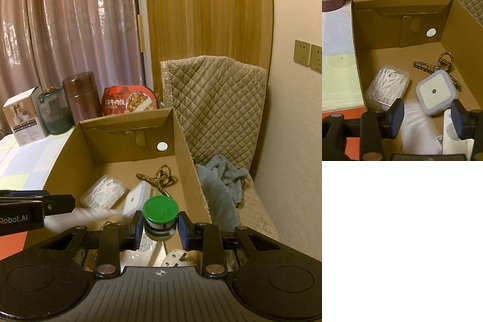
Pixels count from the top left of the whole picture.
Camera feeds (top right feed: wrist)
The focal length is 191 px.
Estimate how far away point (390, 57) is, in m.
0.405
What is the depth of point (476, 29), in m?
0.341
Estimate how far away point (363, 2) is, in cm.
31.9
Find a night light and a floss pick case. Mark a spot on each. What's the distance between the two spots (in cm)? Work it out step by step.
Night light: pixel (433, 95), depth: about 31.5 cm
Floss pick case: pixel (387, 89), depth: about 32.0 cm
Offset in the image plane: about 7.9 cm
Depth offset = 32.0 - 31.5 = 0.5 cm
Distance = sqrt(offset in the image plane^2 + depth offset^2) = sqrt(7.9^2 + 0.5^2) = 7.9 cm
